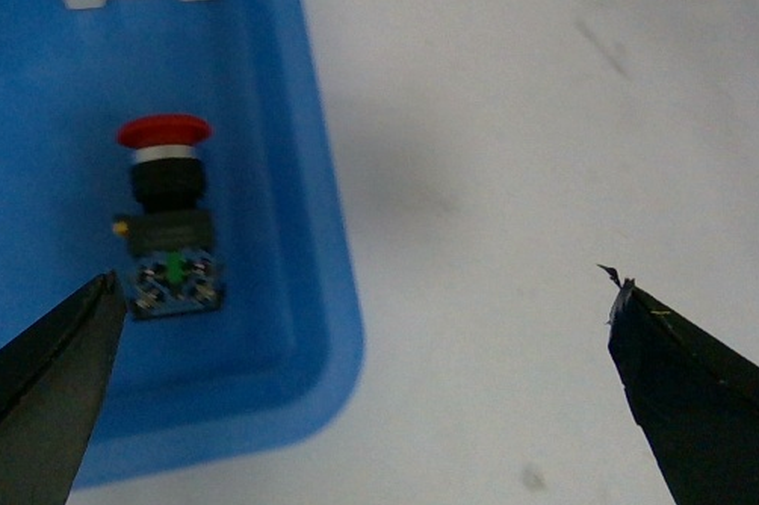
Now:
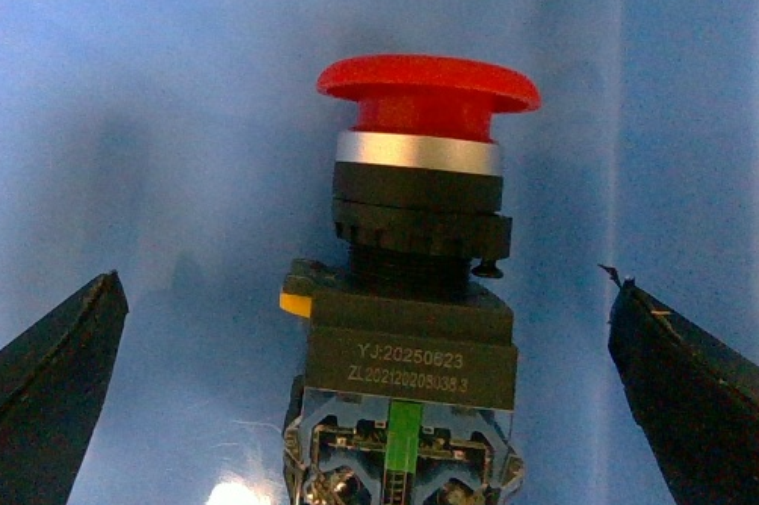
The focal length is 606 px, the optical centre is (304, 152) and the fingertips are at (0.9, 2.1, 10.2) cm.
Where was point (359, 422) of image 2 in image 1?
[155, 265]
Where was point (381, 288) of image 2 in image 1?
[156, 211]
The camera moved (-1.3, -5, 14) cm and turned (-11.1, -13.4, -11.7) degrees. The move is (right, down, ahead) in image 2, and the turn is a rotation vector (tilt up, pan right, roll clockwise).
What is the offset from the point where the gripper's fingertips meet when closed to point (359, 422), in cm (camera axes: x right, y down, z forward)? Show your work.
In image 1: (155, 265)
Lens distortion: small
With the camera's turn undone = (155, 265) rotated by (11.1, 13.4, 11.7) degrees = (293, 128)
Disparity in y = 128 - 422 = -294 px
Pixels from centre = 128 - 152 = -24 px
Depth = (focal length * move down - pixels from centre * move ahead) / disparity = (606 * (-5) - (-24) * 14) / (-294) = (-3030 - (-336)) / (-294) = -2694 / (-294) = 9.2 cm
Right of the camera = (x - centre x) * depth / focal length = (359 - 304) * 9.2 / 606 = 0.8 cm
Down from the camera = (y - centre y) * depth / focal length = (422 - 152) * 9.2 / 606 = 4.1 cm
Offset = (right, down, depth) - fingertips = (0.8, 4.1, 9.2) - (0.9, 2.1, 10.2) = (-0.1, 2.0, -1.0) cm
Is that point where the fingertips would close? maybe
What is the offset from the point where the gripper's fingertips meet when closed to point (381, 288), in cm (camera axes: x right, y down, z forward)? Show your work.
In image 1: (156, 211)
Lens distortion: small
With the camera's turn undone = (156, 211) rotated by (11.1, 13.4, 11.7) degrees = (303, 77)
Disparity in y = 77 - 288 = -211 px
Pixels from centre = 77 - 152 = -75 px
Depth = (focal length * move down - pixels from centre * move ahead) / disparity = (606 * (-5) - (-75) * 14) / (-211) = (-3030 - (-1050)) / (-211) = -1980 / (-211) = 9.4 cm
Right of the camera = (x - centre x) * depth / focal length = (381 - 304) * 9.4 / 606 = 1.2 cm
Down from the camera = (y - centre y) * depth / focal length = (288 - 152) * 9.4 / 606 = 2.1 cm
Offset = (right, down, depth) - fingertips = (1.2, 2.1, 9.4) - (0.9, 2.1, 10.2) = (0.3, 0.0, -0.8) cm
Is that point where the fingertips would close? yes
